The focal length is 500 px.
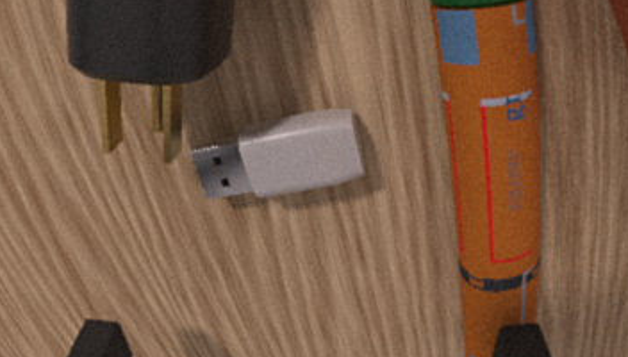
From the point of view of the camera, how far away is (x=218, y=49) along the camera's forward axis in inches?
3.24

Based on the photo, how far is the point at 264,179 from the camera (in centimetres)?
10.4

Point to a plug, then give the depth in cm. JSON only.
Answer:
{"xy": [282, 156], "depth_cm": 10.1}

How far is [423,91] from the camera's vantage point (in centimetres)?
10.2

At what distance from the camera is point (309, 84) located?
0.104m

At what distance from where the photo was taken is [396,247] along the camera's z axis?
0.121 m

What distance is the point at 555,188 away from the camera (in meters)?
0.110

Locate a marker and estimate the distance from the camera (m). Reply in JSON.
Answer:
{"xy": [489, 125], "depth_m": 0.085}

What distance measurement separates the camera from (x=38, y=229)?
13.0cm

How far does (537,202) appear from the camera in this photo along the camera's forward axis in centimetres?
9.5
